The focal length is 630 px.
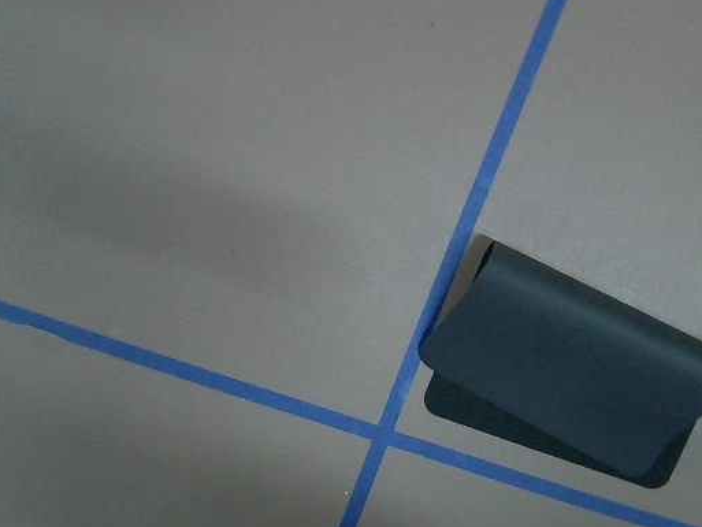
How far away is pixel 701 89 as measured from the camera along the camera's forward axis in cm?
36.5

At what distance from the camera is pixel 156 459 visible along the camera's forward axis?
37.5 cm

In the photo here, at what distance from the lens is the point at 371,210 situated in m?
0.36

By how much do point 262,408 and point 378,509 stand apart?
3.84 inches

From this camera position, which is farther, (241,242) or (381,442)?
(381,442)

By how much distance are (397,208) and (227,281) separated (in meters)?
0.11

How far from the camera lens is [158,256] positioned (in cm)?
35.7

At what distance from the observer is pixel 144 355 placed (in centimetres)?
36.5

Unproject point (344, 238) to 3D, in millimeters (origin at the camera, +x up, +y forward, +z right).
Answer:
(14, 363, -4)

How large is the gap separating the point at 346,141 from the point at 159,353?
6.42 inches

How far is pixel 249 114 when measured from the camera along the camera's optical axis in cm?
35.0

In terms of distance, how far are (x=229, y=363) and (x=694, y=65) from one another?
12.52 inches

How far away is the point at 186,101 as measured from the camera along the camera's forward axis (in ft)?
1.14

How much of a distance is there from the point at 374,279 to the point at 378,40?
13.4cm

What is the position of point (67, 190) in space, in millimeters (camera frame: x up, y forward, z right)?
(40, 348, -157)

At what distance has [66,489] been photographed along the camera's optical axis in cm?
37.3

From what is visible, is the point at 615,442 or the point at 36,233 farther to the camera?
the point at 615,442

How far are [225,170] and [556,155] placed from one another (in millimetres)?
189

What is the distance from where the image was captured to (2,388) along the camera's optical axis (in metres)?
0.36

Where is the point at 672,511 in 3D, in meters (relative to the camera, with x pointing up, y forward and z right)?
(-0.159, 0.404, 0.206)

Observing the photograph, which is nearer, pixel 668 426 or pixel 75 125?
pixel 75 125
